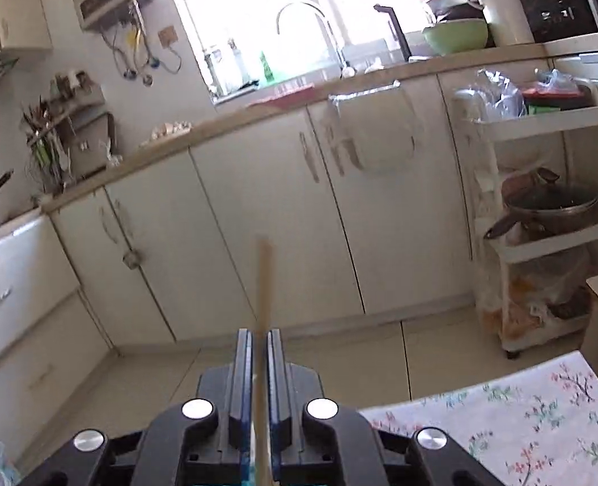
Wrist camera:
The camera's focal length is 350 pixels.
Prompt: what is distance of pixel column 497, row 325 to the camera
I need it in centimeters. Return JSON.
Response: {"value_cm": 81.9}

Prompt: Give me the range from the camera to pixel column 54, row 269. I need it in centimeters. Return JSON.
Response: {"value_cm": 111.8}

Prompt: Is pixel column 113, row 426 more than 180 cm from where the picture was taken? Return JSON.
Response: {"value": false}

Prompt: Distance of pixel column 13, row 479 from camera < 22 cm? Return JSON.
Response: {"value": false}

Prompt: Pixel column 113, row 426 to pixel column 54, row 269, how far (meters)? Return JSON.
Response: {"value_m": 0.648}

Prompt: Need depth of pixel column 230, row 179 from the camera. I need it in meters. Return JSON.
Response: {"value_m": 1.001}

